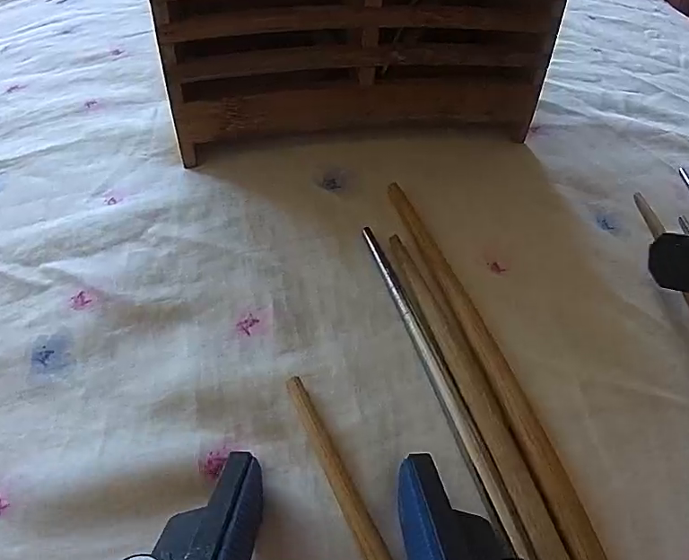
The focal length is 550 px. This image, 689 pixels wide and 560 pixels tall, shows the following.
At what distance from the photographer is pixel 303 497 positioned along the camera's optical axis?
120 millimetres

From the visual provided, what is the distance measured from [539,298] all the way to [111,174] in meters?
0.156

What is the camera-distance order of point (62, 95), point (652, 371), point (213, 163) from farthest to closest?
1. point (62, 95)
2. point (213, 163)
3. point (652, 371)

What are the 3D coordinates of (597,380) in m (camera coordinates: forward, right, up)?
(0.146, 0.073, -0.027)

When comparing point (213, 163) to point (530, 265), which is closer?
point (530, 265)

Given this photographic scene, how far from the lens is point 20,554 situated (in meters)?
0.103

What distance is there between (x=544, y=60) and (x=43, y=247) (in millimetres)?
195

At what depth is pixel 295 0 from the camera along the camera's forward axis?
0.162 meters

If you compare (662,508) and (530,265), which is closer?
(662,508)

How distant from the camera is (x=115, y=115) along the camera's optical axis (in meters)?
0.220

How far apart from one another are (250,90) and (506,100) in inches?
3.93

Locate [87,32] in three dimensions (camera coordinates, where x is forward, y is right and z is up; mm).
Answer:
(281, -150, 150)

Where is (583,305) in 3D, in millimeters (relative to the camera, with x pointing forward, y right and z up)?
(164, 76, -7)

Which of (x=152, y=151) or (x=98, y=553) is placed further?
(x=152, y=151)

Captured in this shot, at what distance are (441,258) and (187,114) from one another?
0.100 metres

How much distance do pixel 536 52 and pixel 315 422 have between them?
15.8cm

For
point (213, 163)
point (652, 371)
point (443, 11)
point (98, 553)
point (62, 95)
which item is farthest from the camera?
point (62, 95)

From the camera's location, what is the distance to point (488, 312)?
0.159 meters

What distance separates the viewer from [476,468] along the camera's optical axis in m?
0.127

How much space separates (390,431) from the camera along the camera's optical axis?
0.436 ft

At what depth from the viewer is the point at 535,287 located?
16.7 centimetres

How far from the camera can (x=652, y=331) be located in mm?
159

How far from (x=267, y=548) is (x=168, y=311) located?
0.240ft
